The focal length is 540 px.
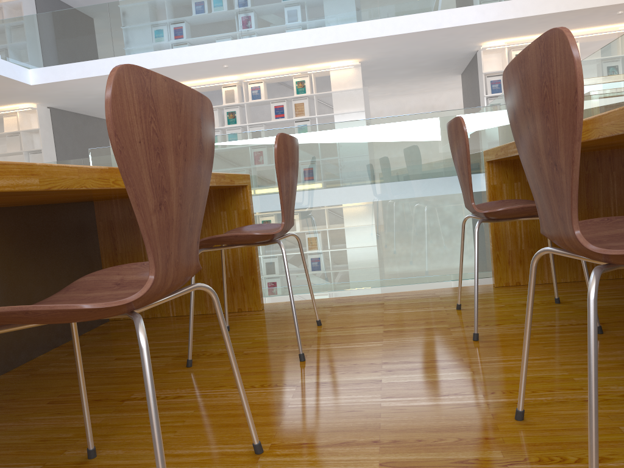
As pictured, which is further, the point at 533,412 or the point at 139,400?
the point at 139,400

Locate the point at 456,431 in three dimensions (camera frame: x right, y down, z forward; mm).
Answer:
(292, 398, 1091)

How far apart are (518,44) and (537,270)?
6.28m

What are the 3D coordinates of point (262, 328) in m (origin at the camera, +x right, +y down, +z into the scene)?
(-0.19, 0.36, 2.07)

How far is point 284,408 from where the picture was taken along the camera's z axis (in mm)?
1291

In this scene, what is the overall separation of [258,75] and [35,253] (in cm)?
686

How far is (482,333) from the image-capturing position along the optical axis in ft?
5.71

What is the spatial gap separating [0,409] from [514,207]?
61.9 inches

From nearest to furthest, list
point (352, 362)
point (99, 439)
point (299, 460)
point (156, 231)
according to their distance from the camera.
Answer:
point (156, 231), point (299, 460), point (99, 439), point (352, 362)

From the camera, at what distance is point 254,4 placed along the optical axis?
23.4 feet

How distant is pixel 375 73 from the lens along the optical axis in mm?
9094

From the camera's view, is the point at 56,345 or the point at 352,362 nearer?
the point at 352,362

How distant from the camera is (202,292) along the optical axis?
7.95 ft

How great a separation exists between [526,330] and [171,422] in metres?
0.82

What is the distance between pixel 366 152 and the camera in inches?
95.9

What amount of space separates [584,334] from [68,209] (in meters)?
1.98

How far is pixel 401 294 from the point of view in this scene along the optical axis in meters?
2.44

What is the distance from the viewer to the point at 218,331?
6.91 ft

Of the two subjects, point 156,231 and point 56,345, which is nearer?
point 156,231

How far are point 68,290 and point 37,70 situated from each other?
7.71m

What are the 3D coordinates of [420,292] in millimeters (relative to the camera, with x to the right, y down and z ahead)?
(492, 265, 2457)

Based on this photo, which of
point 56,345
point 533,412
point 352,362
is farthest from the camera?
point 56,345

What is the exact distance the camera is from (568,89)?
2.28ft
